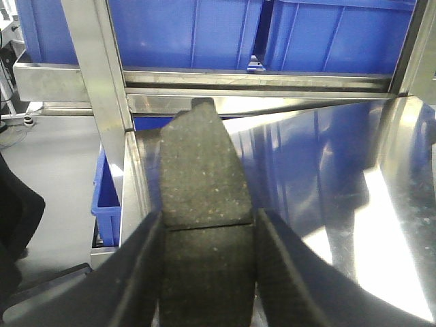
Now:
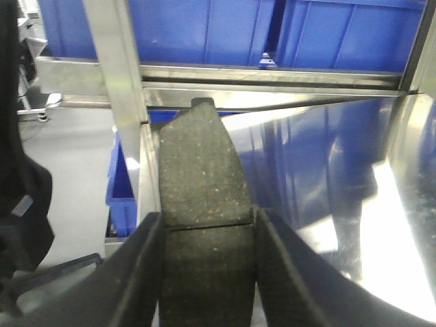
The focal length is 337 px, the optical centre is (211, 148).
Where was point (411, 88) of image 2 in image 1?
[400, 91]
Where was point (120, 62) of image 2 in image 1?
[102, 67]
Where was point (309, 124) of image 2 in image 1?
[299, 129]
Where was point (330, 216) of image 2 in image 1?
[323, 228]
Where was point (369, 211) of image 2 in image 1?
[362, 221]
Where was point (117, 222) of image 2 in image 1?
[103, 232]
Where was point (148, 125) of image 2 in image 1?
[133, 132]
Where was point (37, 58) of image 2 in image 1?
[15, 65]
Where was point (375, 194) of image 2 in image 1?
[367, 203]
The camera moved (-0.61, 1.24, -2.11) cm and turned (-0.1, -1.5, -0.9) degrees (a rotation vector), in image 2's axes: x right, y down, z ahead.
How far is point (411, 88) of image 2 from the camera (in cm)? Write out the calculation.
Same point in image 1: (400, 91)
Lens distortion: small
With the camera's turn undone = (400, 91) rotated by (0.1, 1.5, 0.9) degrees = (413, 93)
Parallax in y = 93 - 88 = 5 px, too small to triangulate
Depth by eye: about 73.2 cm
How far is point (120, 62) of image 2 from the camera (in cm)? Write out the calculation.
Same point in image 1: (102, 67)
Lens distortion: small
With the camera's turn undone = (102, 67) rotated by (0.1, 1.5, 0.9) degrees = (113, 65)
Parallax in x = 113 - 120 = -7 px, too small to triangulate
Depth by eye: about 59.6 cm
